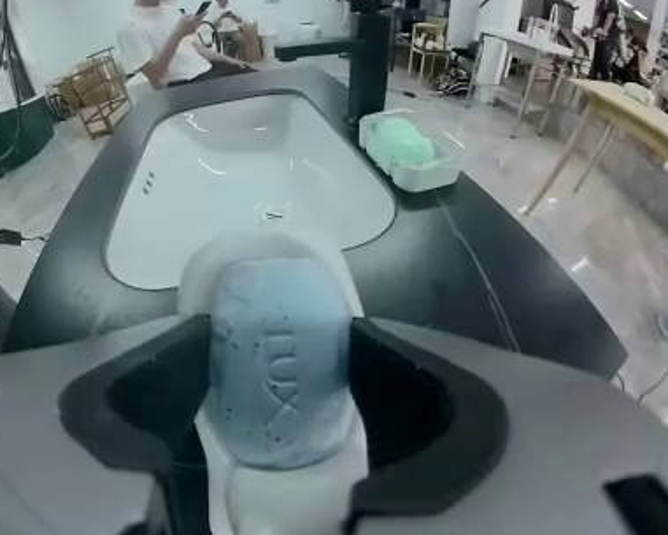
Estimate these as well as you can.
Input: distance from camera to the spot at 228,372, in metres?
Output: roughly 0.088 metres
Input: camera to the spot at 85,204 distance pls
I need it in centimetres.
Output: roughly 22.0 centimetres
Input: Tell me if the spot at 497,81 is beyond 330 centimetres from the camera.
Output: no
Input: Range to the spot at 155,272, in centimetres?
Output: roughly 22.4 centimetres
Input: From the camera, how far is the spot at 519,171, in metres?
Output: roughly 1.598 metres
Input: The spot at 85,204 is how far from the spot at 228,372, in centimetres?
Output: roughly 30.6 centimetres
